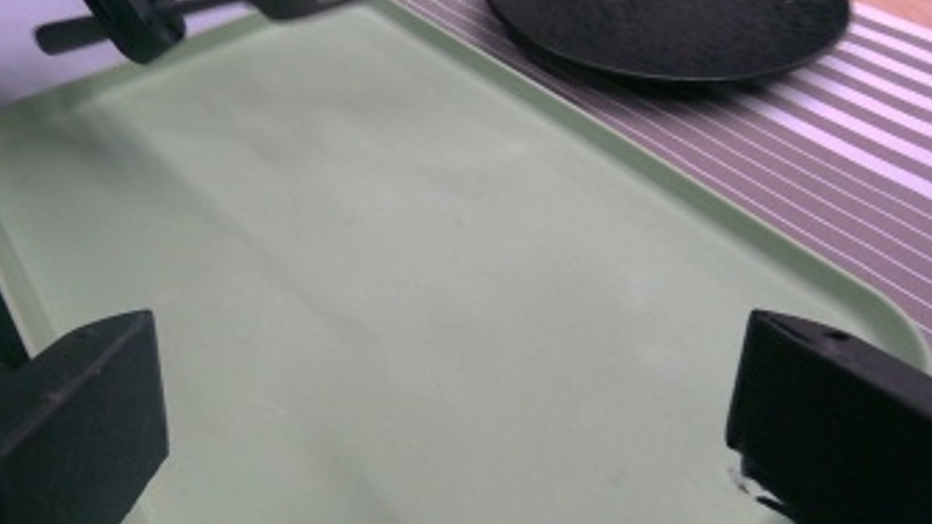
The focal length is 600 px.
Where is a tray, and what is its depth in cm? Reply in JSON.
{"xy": [450, 292], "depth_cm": 24.7}
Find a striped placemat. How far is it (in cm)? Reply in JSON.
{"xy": [839, 145], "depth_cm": 29.7}
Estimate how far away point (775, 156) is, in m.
0.293
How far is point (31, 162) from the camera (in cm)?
30.9
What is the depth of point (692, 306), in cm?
23.7
